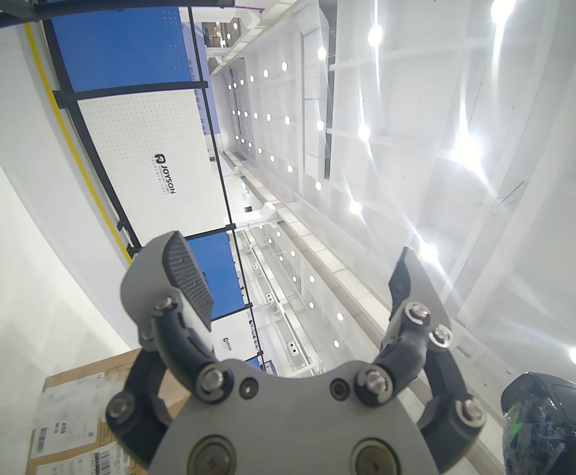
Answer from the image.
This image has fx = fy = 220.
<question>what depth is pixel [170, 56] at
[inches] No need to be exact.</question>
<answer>It's 66 in away.</answer>
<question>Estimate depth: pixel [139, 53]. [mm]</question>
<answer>1603 mm or so.</answer>
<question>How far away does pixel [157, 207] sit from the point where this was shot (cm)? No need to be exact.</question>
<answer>Somewhere near 211 cm.</answer>
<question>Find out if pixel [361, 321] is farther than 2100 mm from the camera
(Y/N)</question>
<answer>Y</answer>
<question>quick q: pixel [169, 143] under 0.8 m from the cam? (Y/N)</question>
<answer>N</answer>
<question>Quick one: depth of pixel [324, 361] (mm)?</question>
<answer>Looks like 6066 mm.</answer>
